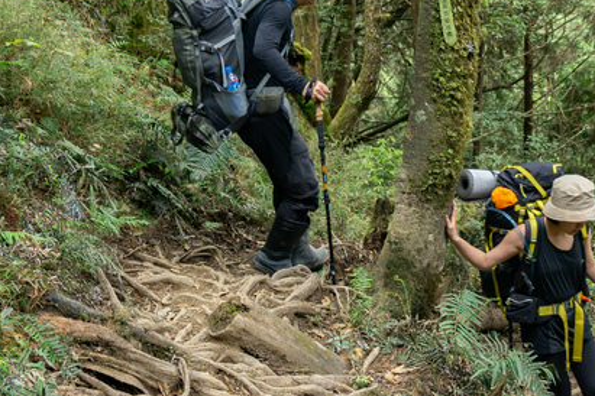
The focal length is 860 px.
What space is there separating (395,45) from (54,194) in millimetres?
11009

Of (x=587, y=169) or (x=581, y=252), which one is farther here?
(x=587, y=169)

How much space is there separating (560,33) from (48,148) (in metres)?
12.6

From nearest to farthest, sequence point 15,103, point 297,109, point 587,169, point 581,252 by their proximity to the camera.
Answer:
point 581,252, point 15,103, point 297,109, point 587,169

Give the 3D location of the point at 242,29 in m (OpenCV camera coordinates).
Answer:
(-0.38, -1.19, 6.12)

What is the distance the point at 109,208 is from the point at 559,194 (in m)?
3.29

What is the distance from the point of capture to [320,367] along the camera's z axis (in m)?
5.50

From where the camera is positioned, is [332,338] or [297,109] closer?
[332,338]

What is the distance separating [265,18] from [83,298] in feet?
7.00

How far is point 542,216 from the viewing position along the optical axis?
17.8ft

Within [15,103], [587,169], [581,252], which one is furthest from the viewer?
[587,169]

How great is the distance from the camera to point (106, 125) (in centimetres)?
748

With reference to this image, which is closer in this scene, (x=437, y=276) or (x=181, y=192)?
(x=437, y=276)

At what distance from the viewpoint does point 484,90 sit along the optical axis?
1627 cm

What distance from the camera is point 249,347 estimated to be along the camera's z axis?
18.2 feet

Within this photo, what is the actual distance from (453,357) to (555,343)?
0.70 m

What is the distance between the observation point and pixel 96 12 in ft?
33.5

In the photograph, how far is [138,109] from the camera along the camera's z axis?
7.96m

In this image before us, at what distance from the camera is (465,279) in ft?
22.9

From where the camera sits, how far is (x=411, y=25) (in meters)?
15.5

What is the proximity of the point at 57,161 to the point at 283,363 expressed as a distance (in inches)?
93.5

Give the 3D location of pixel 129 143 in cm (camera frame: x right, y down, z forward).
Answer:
(-137, -47, 749)

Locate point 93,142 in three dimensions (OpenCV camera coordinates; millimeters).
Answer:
(-1608, -471, 7270)
